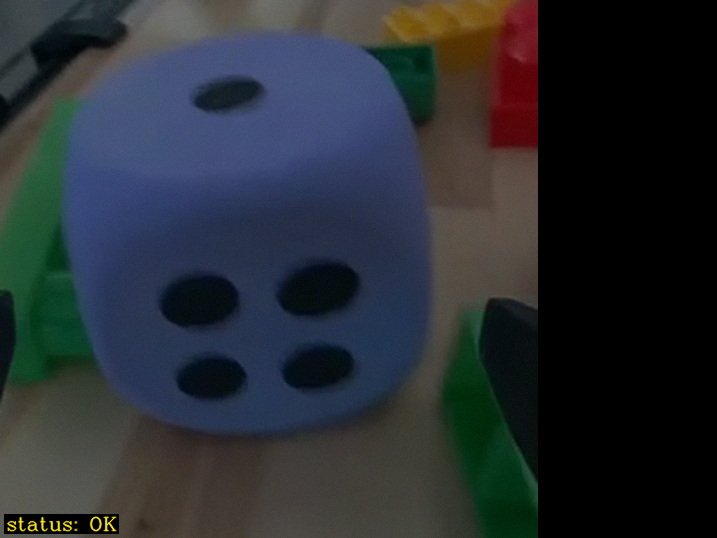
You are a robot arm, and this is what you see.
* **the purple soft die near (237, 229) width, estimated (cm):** 7.8
